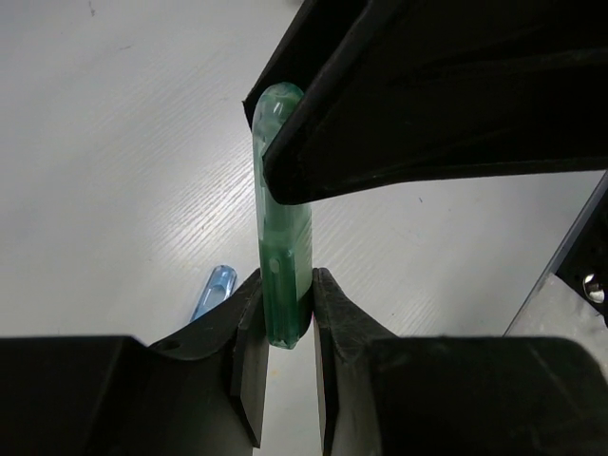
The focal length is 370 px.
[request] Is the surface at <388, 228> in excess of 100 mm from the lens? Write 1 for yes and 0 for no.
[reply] 1
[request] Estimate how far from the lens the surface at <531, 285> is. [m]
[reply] 0.364 m
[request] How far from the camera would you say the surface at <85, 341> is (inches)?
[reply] 1.4 in
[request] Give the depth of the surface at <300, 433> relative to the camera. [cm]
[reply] 29.3 cm
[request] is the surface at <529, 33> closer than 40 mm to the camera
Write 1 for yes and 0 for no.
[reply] 0
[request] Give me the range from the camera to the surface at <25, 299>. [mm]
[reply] 283 mm
